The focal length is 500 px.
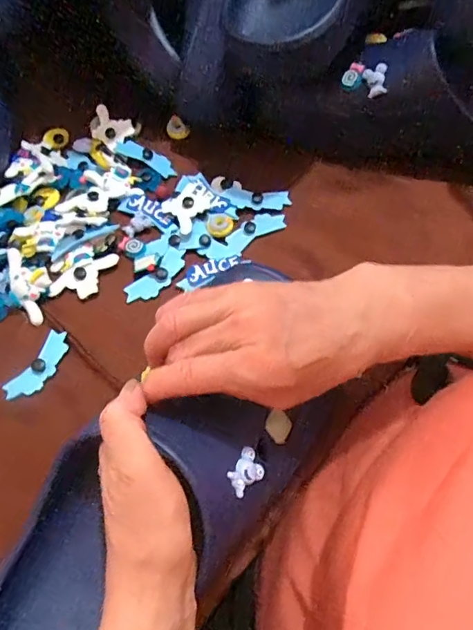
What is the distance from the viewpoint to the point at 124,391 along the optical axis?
0.267 m

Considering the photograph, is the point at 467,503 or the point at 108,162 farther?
the point at 108,162

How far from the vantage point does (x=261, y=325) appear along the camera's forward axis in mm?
244

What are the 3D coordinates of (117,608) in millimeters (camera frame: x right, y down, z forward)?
(-55, 136, 232)

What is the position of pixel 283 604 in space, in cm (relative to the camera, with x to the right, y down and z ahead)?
(3.1, 19.3, 33.3)

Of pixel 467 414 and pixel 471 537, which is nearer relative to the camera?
pixel 471 537

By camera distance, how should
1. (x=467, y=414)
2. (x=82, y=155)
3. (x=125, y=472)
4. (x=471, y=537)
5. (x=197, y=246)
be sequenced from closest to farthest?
(x=471, y=537) → (x=125, y=472) → (x=467, y=414) → (x=197, y=246) → (x=82, y=155)

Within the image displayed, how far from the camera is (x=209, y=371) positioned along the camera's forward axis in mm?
248

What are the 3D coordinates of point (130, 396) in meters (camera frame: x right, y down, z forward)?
(-0.056, 0.043, 0.265)

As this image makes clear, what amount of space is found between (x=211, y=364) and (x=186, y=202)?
244 millimetres

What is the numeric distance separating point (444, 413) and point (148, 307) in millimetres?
242

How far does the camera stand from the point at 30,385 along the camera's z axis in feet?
1.256

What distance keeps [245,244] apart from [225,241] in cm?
1.9

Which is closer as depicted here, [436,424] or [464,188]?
[436,424]

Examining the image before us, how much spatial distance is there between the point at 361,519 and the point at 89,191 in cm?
35.2

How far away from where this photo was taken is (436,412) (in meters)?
0.302

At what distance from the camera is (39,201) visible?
46.3 cm

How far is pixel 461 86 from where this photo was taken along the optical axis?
0.466 meters

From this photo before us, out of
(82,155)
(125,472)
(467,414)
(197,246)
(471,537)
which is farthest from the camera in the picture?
(82,155)

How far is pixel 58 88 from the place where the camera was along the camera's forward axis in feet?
1.610

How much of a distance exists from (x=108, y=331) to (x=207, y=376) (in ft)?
0.610

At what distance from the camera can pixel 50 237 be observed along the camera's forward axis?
0.436m

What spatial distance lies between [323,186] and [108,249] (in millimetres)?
212
